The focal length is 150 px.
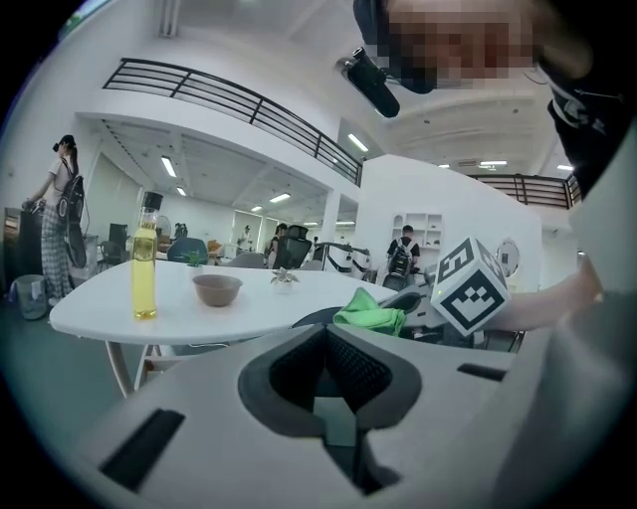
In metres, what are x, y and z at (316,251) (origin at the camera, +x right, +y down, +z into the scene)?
(-0.086, -0.020, 2.687)

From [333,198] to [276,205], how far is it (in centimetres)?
272.9

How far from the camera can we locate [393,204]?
2.921m

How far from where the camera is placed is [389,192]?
3.011m

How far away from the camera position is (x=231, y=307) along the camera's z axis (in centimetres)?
29.4

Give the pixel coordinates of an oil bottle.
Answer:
(145, 261)

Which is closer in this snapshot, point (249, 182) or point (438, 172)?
point (438, 172)

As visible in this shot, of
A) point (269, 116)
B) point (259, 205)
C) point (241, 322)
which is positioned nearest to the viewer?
point (241, 322)

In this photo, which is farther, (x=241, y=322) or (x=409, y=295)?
(x=241, y=322)

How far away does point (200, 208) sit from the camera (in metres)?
4.537

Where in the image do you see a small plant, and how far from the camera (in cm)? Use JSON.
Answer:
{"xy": [285, 278], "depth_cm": 43.2}

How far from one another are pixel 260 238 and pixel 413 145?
23.908ft

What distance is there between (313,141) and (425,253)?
3.165 metres

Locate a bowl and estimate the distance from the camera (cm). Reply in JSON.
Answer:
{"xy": [217, 289], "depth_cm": 26.2}

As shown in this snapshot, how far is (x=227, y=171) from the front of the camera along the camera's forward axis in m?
3.011

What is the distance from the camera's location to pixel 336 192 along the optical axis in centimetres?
320.1

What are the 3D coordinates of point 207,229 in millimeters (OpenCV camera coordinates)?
(-4256, -865, 4817)

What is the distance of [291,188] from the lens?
3.855m

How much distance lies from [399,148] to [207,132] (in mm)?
6825

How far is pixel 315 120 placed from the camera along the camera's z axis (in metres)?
2.835

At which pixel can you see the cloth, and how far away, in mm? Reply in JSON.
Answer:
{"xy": [370, 314], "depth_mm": 210}
